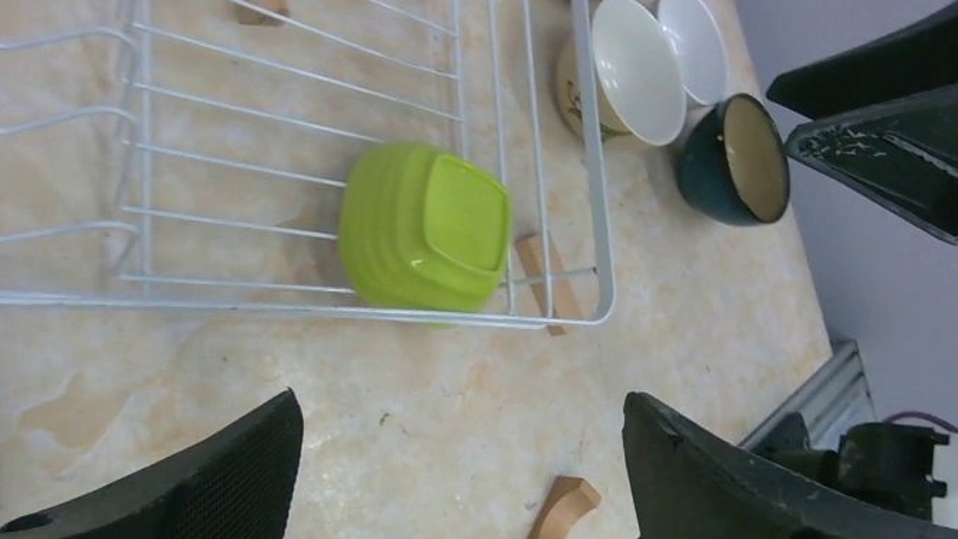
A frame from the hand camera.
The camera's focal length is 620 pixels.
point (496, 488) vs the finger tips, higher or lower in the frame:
lower
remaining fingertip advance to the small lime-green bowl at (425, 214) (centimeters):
16
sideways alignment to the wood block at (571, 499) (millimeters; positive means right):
76
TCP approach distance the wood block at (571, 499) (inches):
4
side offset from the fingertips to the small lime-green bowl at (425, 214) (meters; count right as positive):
-0.02
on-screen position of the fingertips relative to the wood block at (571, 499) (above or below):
above
